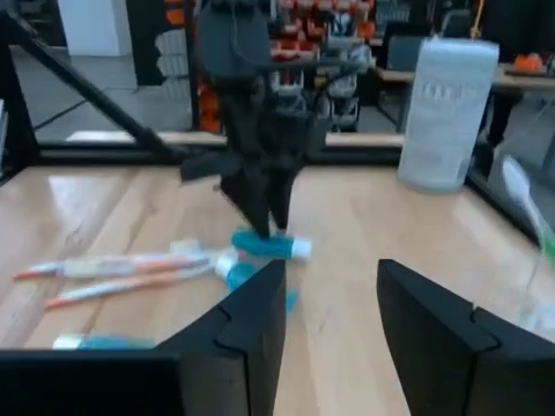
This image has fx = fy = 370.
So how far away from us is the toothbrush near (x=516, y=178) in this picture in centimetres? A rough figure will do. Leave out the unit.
30
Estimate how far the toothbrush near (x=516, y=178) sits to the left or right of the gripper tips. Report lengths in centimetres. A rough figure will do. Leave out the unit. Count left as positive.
-17
